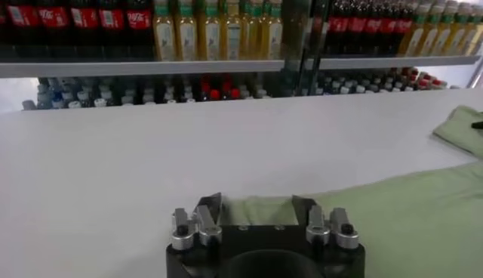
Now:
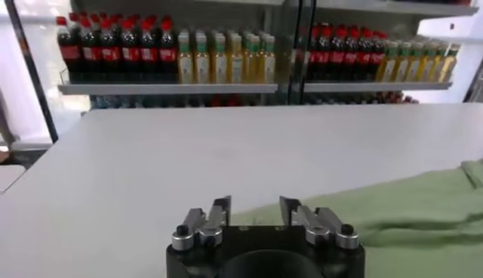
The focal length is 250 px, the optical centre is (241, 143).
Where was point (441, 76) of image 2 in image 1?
[470, 49]
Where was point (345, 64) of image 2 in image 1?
[366, 34]
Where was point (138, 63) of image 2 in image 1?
[97, 31]
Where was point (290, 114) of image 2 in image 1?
[337, 112]
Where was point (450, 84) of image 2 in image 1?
[478, 57]
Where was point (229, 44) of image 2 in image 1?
[222, 6]
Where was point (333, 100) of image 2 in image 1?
[344, 79]
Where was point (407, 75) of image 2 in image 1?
[433, 47]
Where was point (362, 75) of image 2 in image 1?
[384, 48]
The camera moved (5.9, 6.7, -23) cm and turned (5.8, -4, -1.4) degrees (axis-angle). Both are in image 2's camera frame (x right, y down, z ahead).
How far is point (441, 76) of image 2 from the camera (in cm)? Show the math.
Match in image 1: (470, 49)
Lens distortion: small
Corrected for the turn = (470, 49) rotated by (-5.8, 4, 1.4) degrees = (498, 77)
Disparity in x = 498 − 441 = 57 px
Pixels from centre = 498 − 241 = 257 px
Depth = (focal length × move right − pixels from centre × move ahead) ÷ disparity = (250 × 5.9 − 257 × (-23)) ÷ 57 = (1475 − (-5911)) ÷ 57 = 7386 ÷ 57 = 129.6 cm
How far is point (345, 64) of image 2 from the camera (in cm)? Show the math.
Match in image 1: (366, 34)
Lens distortion: small
Corrected for the turn = (366, 34) rotated by (-5.8, 4, 1.4) degrees = (386, 63)
Disparity in x = 386 − 345 = 41 px
Pixels from centre = 386 − 241 = 145 px
Depth = (focal length × move right − pixels from centre × move ahead) ÷ disparity = (250 × 5.9 − 145 × (-23)) ÷ 41 = (1475 − (-3335)) ÷ 41 = 4810 ÷ 41 = 117.3 cm
